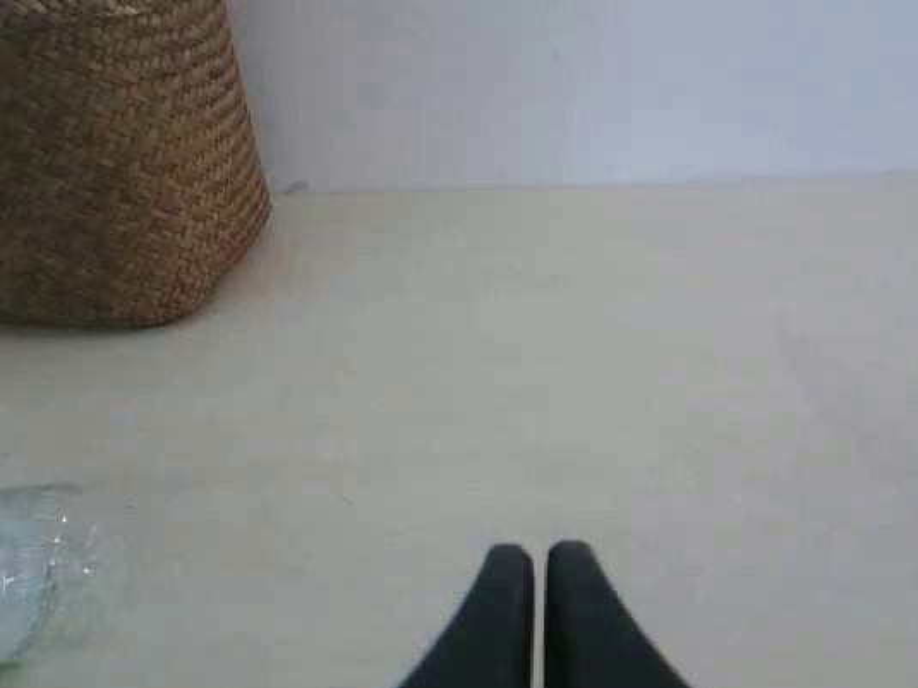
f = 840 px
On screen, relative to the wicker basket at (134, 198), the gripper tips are lower.
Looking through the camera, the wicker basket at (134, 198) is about 47.9 centimetres away.
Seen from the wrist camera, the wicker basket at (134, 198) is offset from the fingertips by 22.6 centimetres left.
